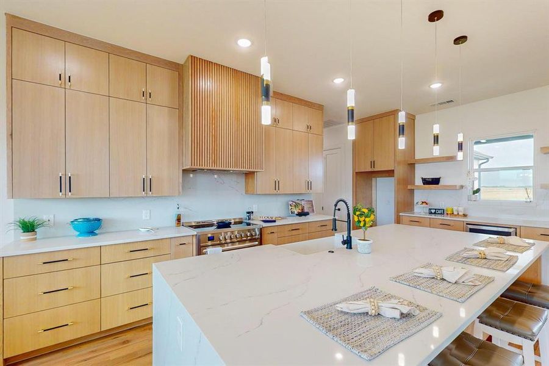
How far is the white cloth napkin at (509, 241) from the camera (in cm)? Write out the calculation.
Endpoints: (486, 239), (531, 244)
Physical size ≈ 39.4 cm
Apparent size = sqrt((531 - 486)^2 + (244 - 239)^2) = 45 px
Focal length ≈ 250 px
Distance = focal length * physical size / apparent size = 250 * 39.4 / 45 = 218.9 cm
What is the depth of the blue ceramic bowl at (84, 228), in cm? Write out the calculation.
Endpoints: (69, 223), (102, 223)
Physical size ≈ 32.6 cm
Apparent size = 102 - 69 = 33 px
Distance = focal length * physical size / apparent size = 250 * 32.6 / 33 = 247.0 cm
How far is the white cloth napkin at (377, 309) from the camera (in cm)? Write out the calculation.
Endpoints: (335, 306), (417, 310)
Physical size ≈ 31.7 cm
Apparent size = sqrt((417 - 335)^2 + (310 - 306)^2) = 82 px
Distance = focal length * physical size / apparent size = 250 * 31.7 / 82 = 96.6 cm
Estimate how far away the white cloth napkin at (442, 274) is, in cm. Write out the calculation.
Endpoints: (412, 271), (479, 281)
Physical size ≈ 36.1 cm
Apparent size = sqrt((479 - 412)^2 + (281 - 271)^2) = 68 px
Distance = focal length * physical size / apparent size = 250 * 36.1 / 68 = 132.7 cm
